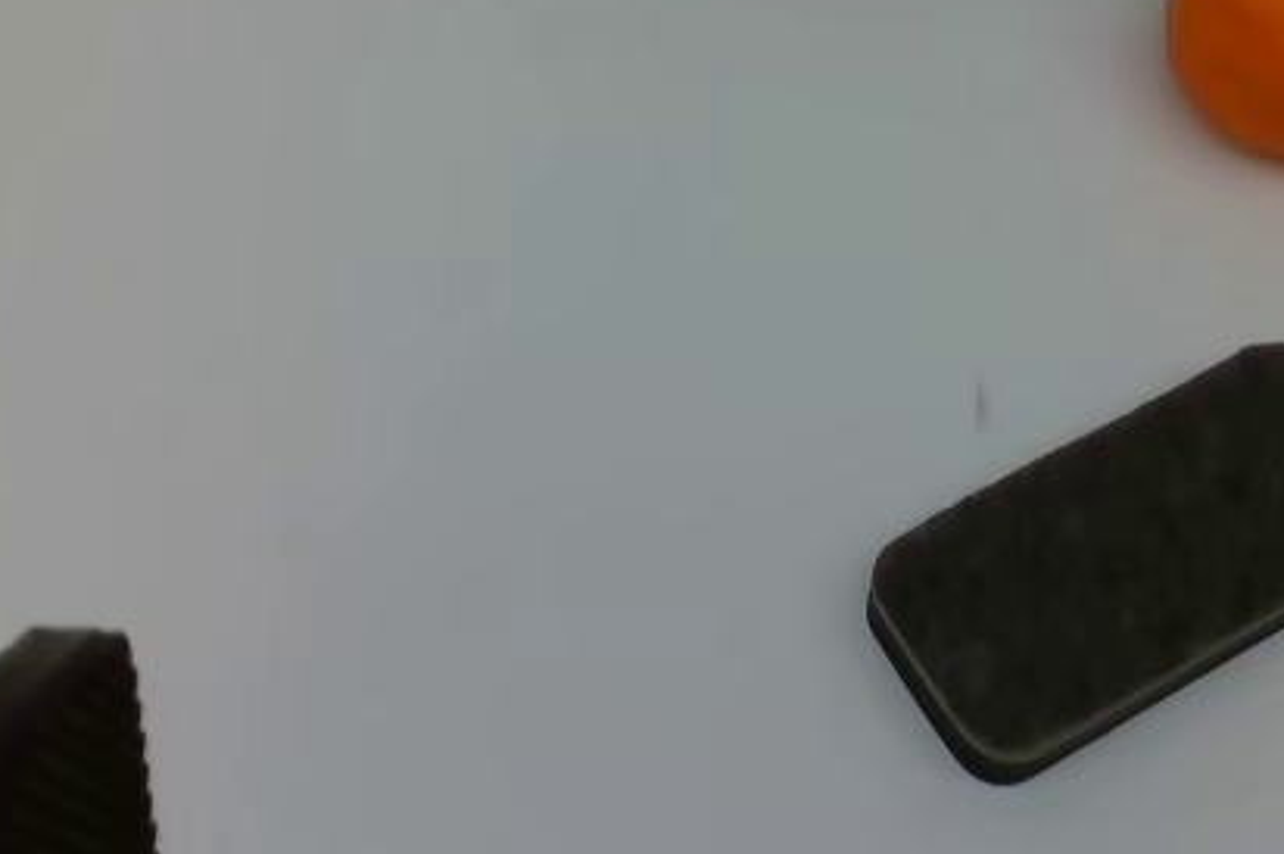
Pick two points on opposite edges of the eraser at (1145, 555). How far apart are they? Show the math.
Actual span ≈ 5.2 cm
Edges: (1078, 440), (1212, 669)
Span in pixels = √((1212 - 1078)² + (669 - 440)²) = 265 px
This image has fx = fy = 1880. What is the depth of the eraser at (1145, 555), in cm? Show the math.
Distance from the camera = focal length × actual span / span in pixels = 1880 × 5.2 / 265 = 36.9 cm
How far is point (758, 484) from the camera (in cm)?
40.5
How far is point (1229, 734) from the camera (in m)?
0.375
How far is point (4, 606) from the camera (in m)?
0.389
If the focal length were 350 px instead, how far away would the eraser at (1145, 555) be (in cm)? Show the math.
Distance from the camera = focal length × actual span / span in pixels = 350 × 5.2 / 265 = 6.9 cm
